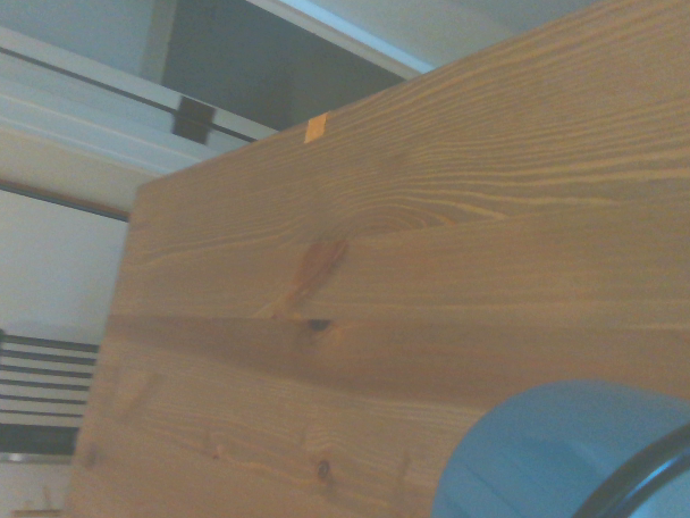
Query: In this picture, how far from the camera is the point at 417,189 (cm)?
Result: ~35.4 centimeters
Query: Depth of the point at 392,266 from the viewer (cm)?
Result: ~35.7 centimeters
Query: Which is the closer of the two, the point at 383,453 or the point at 282,201?
Result: the point at 383,453
Query: Please tell me whether the point at 586,152 or the point at 150,456 is farther from the camera.
Result: the point at 150,456
